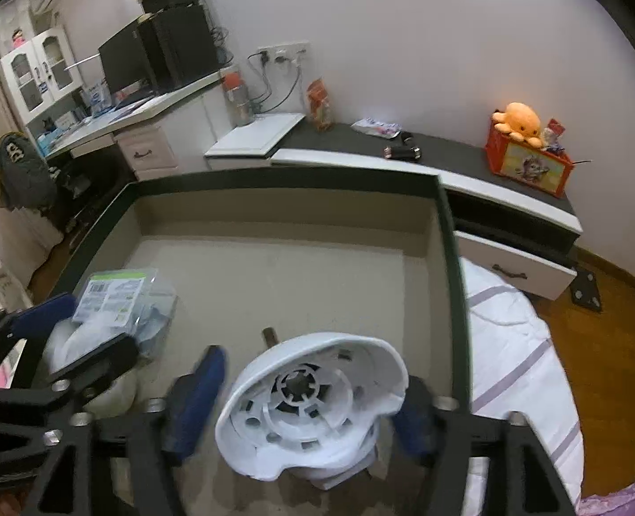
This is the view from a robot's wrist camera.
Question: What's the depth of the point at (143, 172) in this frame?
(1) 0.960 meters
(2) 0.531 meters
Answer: 1

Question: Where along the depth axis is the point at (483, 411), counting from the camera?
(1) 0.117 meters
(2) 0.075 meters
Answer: 1

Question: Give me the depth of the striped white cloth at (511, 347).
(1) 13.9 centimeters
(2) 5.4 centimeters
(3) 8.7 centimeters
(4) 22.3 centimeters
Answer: 1

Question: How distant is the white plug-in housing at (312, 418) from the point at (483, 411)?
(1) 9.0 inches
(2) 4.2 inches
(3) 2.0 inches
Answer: 2

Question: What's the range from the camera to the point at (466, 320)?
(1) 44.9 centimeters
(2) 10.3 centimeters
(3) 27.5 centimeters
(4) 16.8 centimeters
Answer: 2

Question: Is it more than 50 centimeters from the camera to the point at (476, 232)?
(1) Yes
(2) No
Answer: 1

